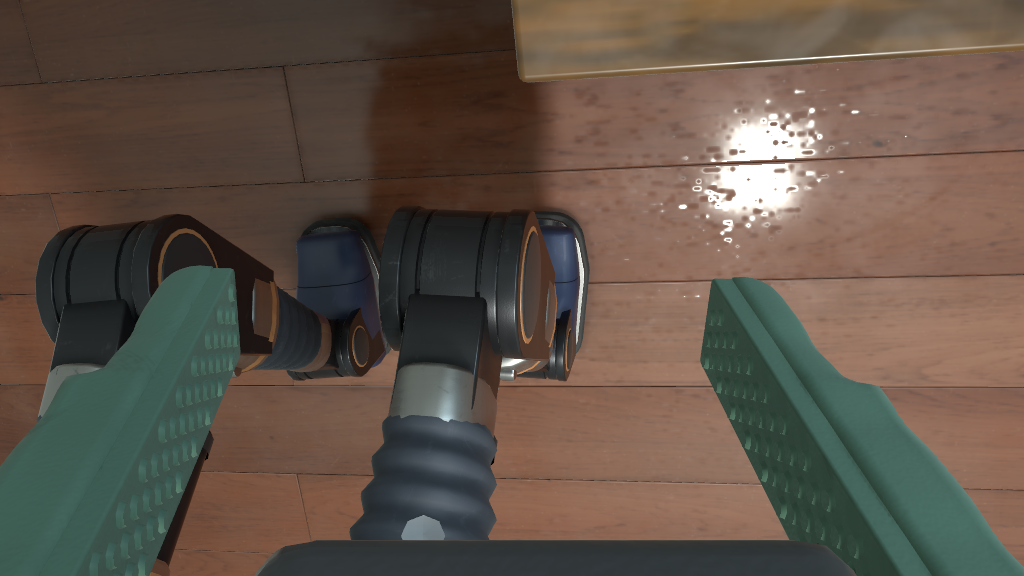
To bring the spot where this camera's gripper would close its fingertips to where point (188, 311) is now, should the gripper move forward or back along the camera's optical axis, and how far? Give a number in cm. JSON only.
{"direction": "back", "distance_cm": 2.3}

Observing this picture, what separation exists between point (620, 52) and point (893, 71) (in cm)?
79.6

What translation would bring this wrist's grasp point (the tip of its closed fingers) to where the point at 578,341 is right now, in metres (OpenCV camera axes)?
(0.087, 0.060, 1.007)

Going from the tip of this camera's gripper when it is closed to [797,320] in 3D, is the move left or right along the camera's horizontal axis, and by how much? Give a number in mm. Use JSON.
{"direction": "right", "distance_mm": 52}

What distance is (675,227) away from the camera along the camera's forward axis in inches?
43.83

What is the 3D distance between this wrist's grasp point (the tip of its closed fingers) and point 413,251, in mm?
529

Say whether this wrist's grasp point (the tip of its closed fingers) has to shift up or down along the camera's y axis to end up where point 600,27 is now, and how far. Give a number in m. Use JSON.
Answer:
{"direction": "up", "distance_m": 0.088}

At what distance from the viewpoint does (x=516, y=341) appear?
27.24 inches

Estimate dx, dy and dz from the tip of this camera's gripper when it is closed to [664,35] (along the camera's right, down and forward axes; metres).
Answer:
(0.054, -0.085, 0.136)

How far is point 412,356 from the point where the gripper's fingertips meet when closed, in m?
0.509

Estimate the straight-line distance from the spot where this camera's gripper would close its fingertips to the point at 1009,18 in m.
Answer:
0.210

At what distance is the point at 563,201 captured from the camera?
112.6 cm

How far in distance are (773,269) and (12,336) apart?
3.393 ft

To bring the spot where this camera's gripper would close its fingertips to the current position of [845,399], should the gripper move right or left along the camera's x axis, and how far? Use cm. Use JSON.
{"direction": "right", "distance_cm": 5.1}

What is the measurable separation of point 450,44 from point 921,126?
0.514 m

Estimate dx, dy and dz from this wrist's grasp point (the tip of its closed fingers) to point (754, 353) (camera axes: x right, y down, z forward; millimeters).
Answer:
(43, 5, -24)

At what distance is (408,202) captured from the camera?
116.3 centimetres

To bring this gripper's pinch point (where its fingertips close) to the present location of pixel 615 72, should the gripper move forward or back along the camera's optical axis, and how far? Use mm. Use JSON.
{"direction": "forward", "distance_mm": 144}

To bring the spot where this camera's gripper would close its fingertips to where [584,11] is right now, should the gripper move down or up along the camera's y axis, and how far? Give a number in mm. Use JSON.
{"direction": "up", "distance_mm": 93}

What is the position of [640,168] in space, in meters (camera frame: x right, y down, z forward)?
(0.146, -0.135, 1.094)
